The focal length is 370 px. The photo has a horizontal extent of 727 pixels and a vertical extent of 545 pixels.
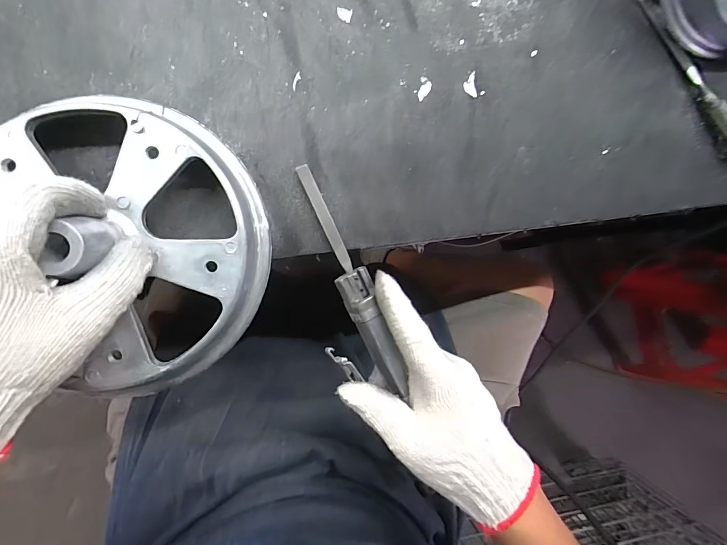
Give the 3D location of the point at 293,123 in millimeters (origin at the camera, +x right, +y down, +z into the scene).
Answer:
(-56, -118, 286)

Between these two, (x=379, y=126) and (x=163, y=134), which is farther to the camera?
(x=379, y=126)

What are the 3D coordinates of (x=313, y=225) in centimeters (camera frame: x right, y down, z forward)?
(-4.1, -3.9, 29.4)

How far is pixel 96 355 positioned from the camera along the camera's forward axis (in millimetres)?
238

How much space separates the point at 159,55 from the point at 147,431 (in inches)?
13.74

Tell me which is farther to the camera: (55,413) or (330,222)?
(55,413)

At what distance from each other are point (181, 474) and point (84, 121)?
0.299 metres

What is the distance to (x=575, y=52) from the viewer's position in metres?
0.330

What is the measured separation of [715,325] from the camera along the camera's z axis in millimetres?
776

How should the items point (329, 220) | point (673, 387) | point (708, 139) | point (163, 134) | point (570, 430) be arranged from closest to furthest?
point (163, 134)
point (329, 220)
point (708, 139)
point (673, 387)
point (570, 430)

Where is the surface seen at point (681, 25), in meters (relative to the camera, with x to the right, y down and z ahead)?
(0.272, -0.214, 0.324)

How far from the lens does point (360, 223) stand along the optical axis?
30.4 centimetres

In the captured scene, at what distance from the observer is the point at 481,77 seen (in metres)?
0.315

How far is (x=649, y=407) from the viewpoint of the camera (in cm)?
97.1

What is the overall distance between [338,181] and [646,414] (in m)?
1.106

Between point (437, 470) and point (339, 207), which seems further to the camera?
point (339, 207)

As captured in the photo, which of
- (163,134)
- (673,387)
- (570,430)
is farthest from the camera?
(570,430)

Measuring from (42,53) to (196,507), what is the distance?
376 mm

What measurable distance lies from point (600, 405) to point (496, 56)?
1133 millimetres

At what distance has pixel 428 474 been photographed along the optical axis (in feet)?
0.867

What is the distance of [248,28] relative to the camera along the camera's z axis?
0.273 meters

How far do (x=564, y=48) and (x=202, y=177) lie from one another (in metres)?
0.328

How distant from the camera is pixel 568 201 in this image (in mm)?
338
